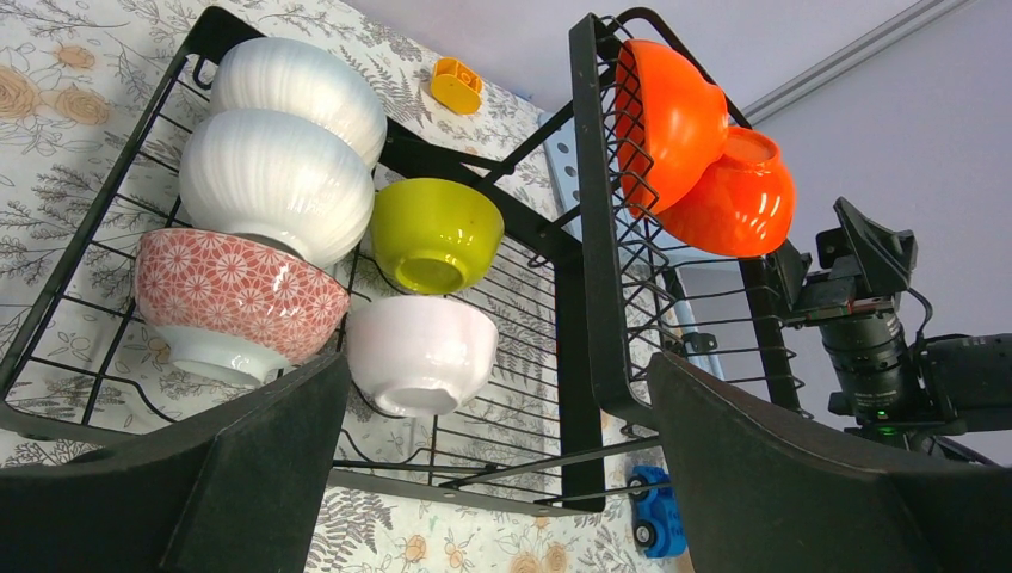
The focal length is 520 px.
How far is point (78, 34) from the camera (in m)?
0.35
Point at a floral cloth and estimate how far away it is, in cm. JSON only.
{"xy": [86, 48], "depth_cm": 35.3}
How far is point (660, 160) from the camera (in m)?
0.30
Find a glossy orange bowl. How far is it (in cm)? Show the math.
Location: (728, 220)
Edges: (704, 250), (779, 156)
Span in the image = √((779 − 704)² + (250 − 156)²) = 120 px
Physical span ≈ 8.2 cm
Distance = focal length × physical span / span in the image = 520 × 8.2 / 120 = 35.5 cm
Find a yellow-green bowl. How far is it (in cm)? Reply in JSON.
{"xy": [437, 227], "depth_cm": 37.9}
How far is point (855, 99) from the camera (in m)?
0.79
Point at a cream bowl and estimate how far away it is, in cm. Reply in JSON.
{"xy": [423, 339], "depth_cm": 32.8}
